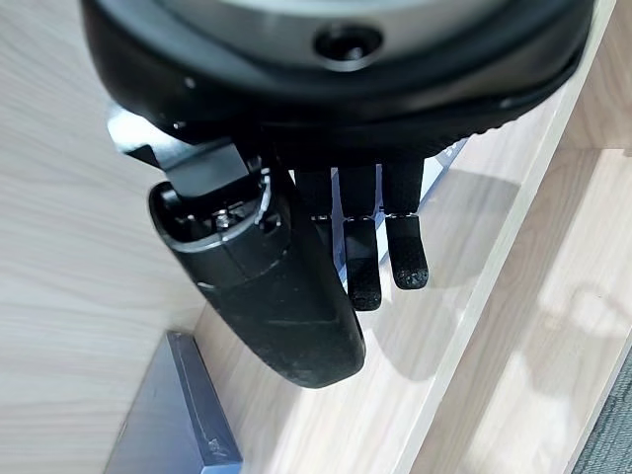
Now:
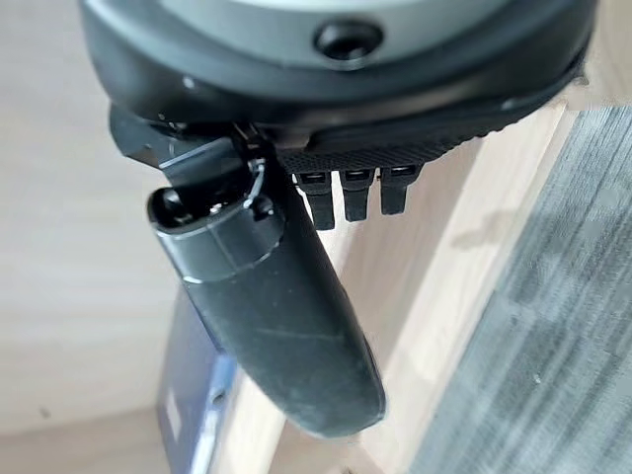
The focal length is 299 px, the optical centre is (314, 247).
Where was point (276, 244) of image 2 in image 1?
moved
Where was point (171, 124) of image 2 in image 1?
on the gripper
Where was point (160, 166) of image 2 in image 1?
on the gripper
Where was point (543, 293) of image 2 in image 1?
out of view
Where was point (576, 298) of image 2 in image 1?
out of view
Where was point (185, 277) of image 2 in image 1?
on the gripper
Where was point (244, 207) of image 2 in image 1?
moved
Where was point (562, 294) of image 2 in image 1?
out of view
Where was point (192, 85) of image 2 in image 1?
on the gripper
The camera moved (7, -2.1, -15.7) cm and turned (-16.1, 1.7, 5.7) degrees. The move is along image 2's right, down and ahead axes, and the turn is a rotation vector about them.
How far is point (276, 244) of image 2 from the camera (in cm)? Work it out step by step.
Same point in image 1: it moved, so can't triangulate
Depth by eye ≈ 6.4 cm
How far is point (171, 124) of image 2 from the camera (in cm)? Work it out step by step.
Same point in image 1: it moves with the camera, so can't triangulate
Depth by eye ≈ 5.6 cm
